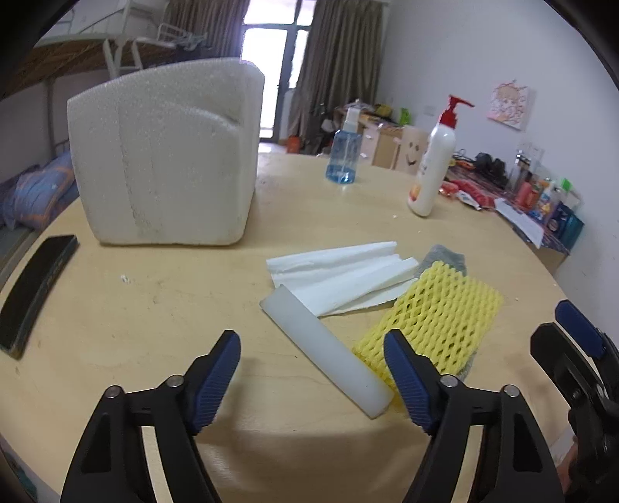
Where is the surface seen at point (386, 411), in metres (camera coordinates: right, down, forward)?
(0.046, 0.086, 0.122)

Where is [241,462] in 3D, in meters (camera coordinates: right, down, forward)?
(-0.036, 0.100, 0.089)

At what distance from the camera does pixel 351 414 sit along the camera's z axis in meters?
0.12

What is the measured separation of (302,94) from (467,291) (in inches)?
139.25

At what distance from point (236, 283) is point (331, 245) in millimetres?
103

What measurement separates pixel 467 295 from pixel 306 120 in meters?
3.40

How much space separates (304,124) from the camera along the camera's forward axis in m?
2.84

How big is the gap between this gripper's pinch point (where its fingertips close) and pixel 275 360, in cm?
3.2

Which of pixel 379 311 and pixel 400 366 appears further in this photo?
pixel 379 311

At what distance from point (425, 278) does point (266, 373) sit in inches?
5.27

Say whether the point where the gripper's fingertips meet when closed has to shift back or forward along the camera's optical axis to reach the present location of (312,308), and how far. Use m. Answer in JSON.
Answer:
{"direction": "forward", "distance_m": 0.034}

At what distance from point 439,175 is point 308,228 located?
0.691 feet

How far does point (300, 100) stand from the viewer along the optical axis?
8.996 feet

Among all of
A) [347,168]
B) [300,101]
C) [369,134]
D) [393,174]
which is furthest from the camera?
[300,101]

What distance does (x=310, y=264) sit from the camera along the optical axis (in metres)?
0.18

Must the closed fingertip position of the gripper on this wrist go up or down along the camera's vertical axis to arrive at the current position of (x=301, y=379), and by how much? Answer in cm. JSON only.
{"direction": "down", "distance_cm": 3.1}

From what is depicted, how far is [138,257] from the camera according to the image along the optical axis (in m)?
0.18

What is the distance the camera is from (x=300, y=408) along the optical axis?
11.9 cm

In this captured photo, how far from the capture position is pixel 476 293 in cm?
14.9

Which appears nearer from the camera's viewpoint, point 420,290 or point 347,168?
point 420,290

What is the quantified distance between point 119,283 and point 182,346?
0.09 m

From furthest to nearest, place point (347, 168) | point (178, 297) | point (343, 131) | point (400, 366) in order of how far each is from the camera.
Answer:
1. point (347, 168)
2. point (343, 131)
3. point (178, 297)
4. point (400, 366)

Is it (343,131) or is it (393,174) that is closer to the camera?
(343,131)

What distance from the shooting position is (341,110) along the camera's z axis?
8.012 feet

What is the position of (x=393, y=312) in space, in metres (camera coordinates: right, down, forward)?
(0.058, 0.030, 0.160)

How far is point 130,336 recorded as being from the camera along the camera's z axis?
0.13m

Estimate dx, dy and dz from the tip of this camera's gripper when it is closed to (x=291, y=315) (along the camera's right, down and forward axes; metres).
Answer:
(-0.013, -0.004, 0.025)
